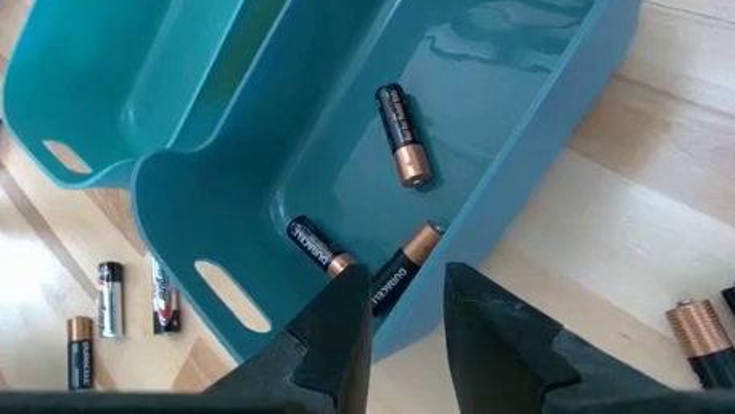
lens-to-dark Duracell battery seen at (x=306, y=235) distance: 25 cm.
required lateral move for the dark Duracell battery seen at (x=306, y=235): Left.
